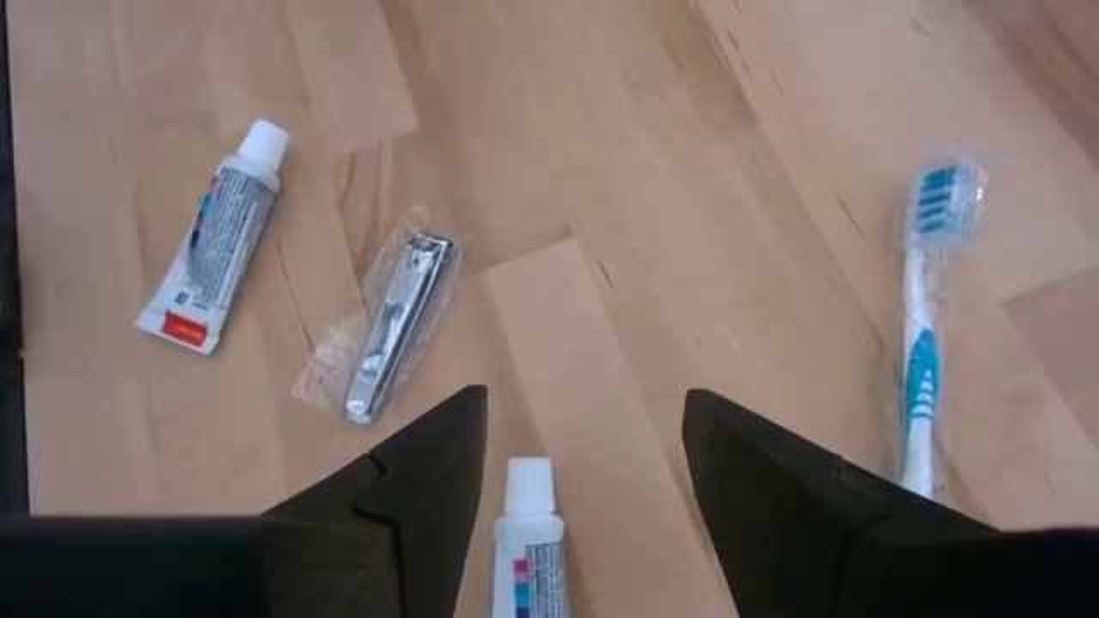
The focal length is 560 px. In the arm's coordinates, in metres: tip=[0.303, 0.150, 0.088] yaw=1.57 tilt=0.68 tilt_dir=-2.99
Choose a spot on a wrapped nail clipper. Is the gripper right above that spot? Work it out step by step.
Wrapped nail clipper: pixel (387, 327)
Where the gripper would land: (608, 448)
Offset right in the picture ≈ -0.085 m
Offset up in the picture ≈ 0.046 m
Picture right, in the arm's axes = (cos(yaw), sin(yaw)) = (cos(1.57), sin(1.57)) = (0.001, 1.000)
Picture up, in the arm's axes = (-sin(yaw), cos(yaw)) = (-1.000, 0.001)
Move = offset right × picture right + offset up × picture up = -0.085 × (0.001, 1.000) + 0.046 × (-1.000, 0.001) = (-0.046, -0.085) m
Goal = tip + move = (0.303, 0.150) + (-0.046, -0.085) = (0.257, 0.065) m
Distance to move = √((-0.046)² + (-0.085)²) = 0.097 m
Lined up (within 0.02 m)? 0.097 ≥ 0.02, so no
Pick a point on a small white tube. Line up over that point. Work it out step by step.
Small white tube: pixel (528, 558)
Where the gripper would land: (608, 448)
Offset right in the picture ≈ -0.027 m
Offset up in the picture ≈ -0.036 m
Picture right, in the arm's axes = (cos(yaw), sin(yaw)) = (cos(1.57), sin(1.57)) = (0.001, 1.000)
Picture up, in the arm's axes = (-sin(yaw), cos(yaw)) = (-1.000, 0.001)
Move = offset right × picture right + offset up × picture up = -0.027 × (0.001, 1.000) + (-0.036) × (-1.000, 0.001) = (0.036, -0.027) m
Goal = tip + move = (0.303, 0.150) + (0.036, -0.027) = (0.339, 0.123) m
Distance to move = √(0.036² + (-0.027)²) = 0.045 m
Lined up before moving (within 0.02 m)? 0.045 ≥ 0.02, so no
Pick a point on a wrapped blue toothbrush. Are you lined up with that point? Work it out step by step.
Wrapped blue toothbrush: pixel (922, 327)
Where the gripper would land: (608, 448)
Offset right in the picture ≈ 0.114 m
Offset up in the picture ≈ 0.040 m
Picture right, in the arm's axes = (cos(yaw), sin(yaw)) = (cos(1.57), sin(1.57)) = (0.001, 1.000)
Picture up, in the arm's axes = (-sin(yaw), cos(yaw)) = (-1.000, 0.001)
Move = offset right × picture right + offset up × picture up = 0.114 × (0.001, 1.000) + 0.040 × (-1.000, 0.001) = (-0.040, 0.114) m
Goal = tip + move = (0.303, 0.150) + (-0.040, 0.114) = (0.263, 0.264) m
Distance to move = √((-0.040)² + 0.114²) = 0.121 m
Lined up (within 0.02 m)? 0.121 ≥ 0.02, so no
